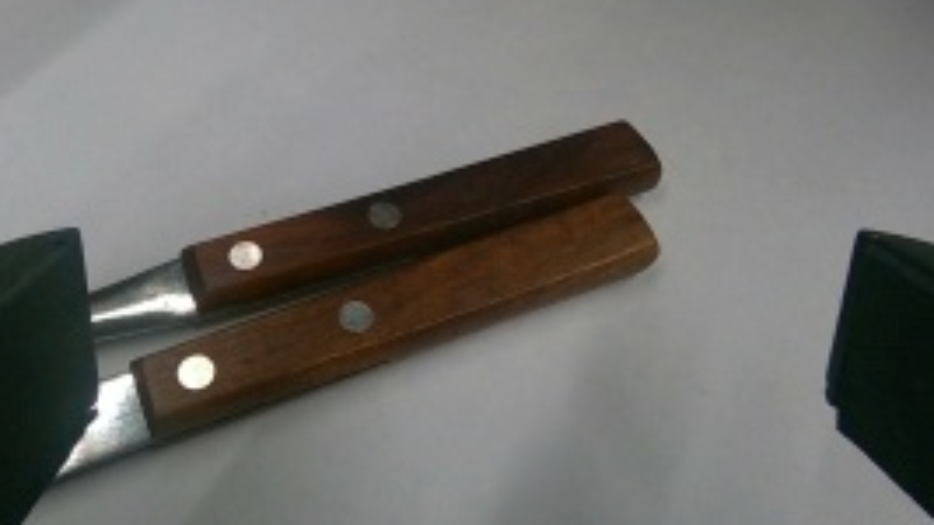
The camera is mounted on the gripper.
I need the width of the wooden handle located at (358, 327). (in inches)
0.6
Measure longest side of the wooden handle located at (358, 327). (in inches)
3.9
